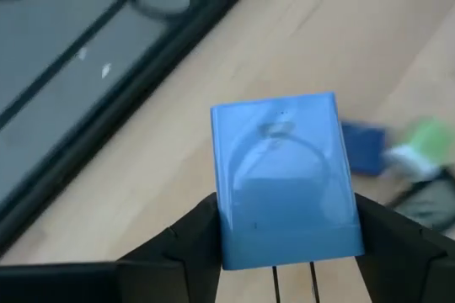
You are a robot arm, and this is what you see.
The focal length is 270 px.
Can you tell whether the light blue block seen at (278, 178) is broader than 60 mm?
no

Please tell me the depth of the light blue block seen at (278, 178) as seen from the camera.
Depth: 0.087 m.

